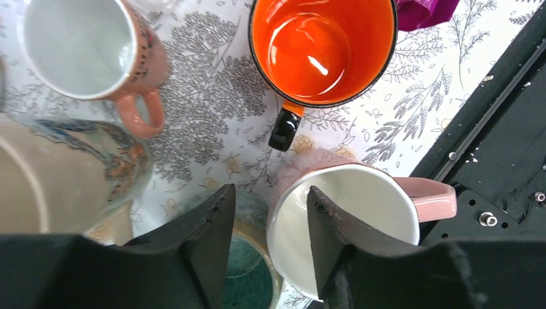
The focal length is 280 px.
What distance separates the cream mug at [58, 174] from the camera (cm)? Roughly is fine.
13
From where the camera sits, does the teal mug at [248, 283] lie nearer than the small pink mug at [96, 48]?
no
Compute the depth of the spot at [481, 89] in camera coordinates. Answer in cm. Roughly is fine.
25
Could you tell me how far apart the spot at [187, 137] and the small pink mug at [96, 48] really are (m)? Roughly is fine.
0.10
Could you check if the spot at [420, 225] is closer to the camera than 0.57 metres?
yes
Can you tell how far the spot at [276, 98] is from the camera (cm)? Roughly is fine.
25
